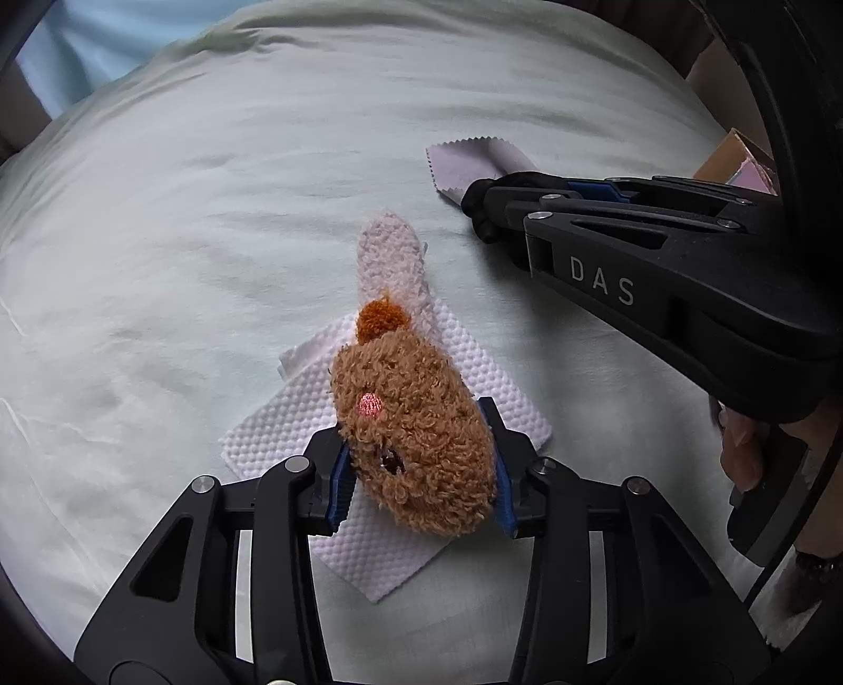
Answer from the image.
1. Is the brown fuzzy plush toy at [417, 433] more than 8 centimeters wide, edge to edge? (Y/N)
N
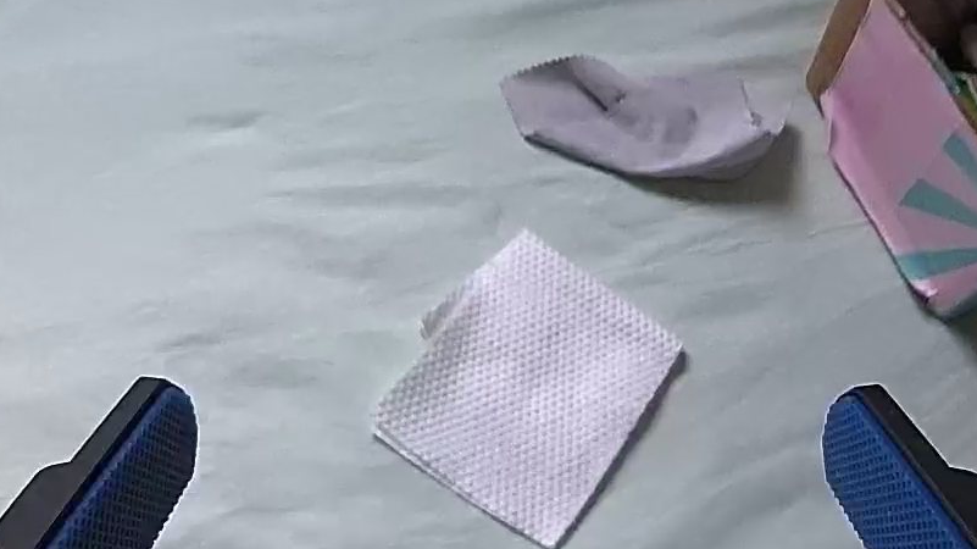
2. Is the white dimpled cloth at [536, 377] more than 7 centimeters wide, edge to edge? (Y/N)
Y
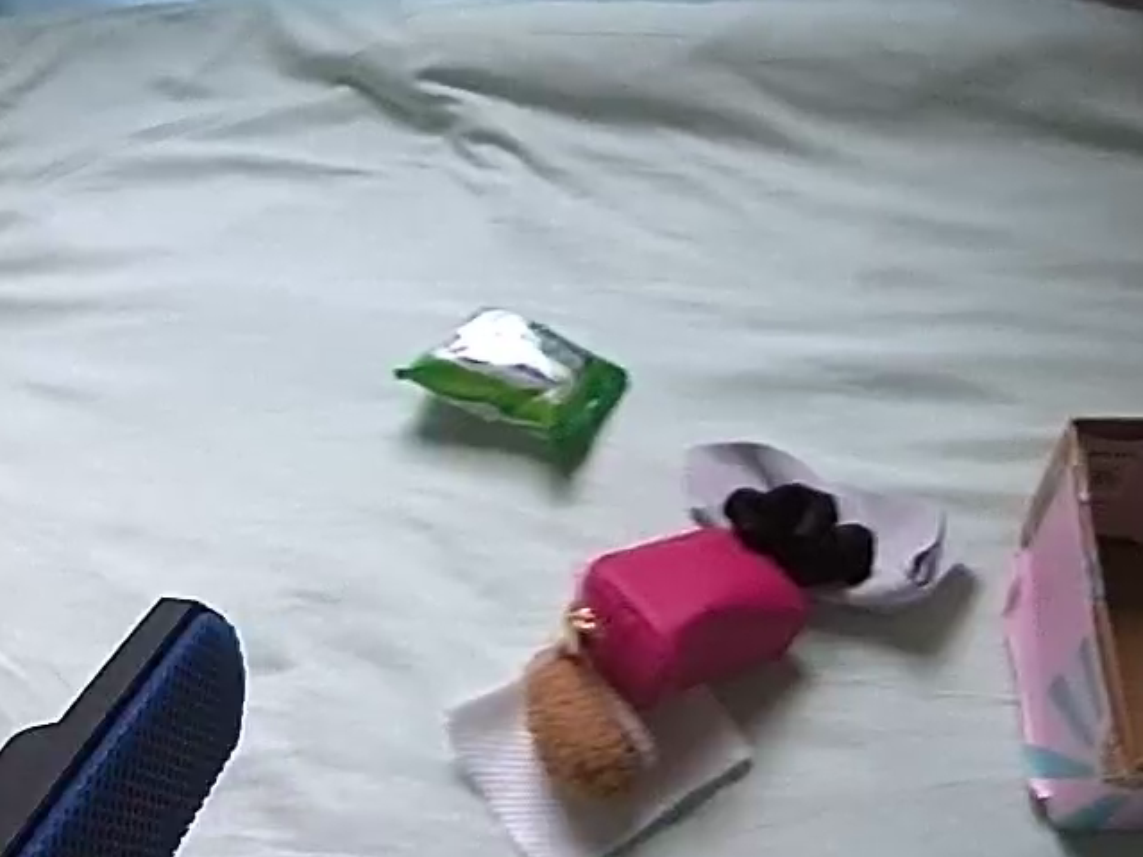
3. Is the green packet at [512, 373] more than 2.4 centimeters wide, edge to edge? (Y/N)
Y
